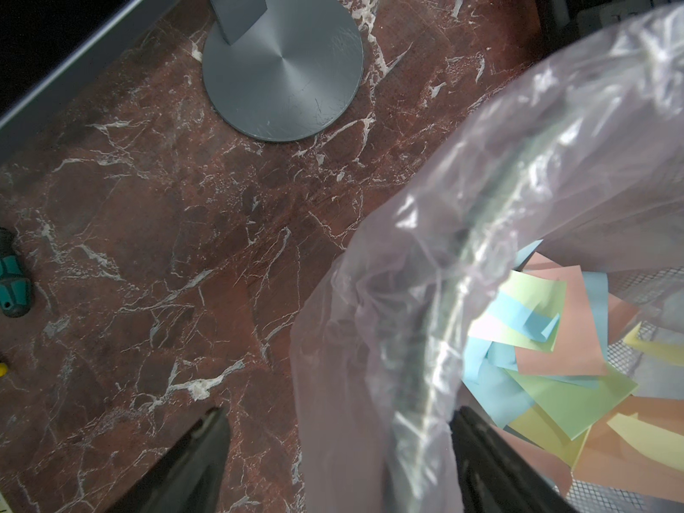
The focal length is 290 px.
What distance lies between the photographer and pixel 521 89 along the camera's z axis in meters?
0.067

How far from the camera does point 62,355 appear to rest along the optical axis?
0.323 m

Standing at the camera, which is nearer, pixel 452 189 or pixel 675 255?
pixel 452 189

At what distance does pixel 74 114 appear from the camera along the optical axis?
1.176 feet

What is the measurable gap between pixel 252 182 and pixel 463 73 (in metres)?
0.289

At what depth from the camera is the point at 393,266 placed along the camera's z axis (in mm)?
65

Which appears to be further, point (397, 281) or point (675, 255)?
point (675, 255)

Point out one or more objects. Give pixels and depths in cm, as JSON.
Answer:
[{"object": "screwdriver", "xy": [6, 275], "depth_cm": 30.9}]

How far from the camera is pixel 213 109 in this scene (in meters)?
0.356

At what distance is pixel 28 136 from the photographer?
169mm

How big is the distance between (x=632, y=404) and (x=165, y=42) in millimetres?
572

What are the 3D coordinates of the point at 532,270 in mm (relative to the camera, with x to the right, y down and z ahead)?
(156, 11, 237)

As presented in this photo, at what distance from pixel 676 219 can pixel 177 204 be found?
0.417m

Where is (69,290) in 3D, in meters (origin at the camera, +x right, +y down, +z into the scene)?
(-0.319, 0.038, 0.332)

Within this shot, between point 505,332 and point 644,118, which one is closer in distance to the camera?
point 644,118

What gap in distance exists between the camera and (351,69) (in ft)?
1.143

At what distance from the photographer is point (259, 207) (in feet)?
1.118

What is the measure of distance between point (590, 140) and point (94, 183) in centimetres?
46.0
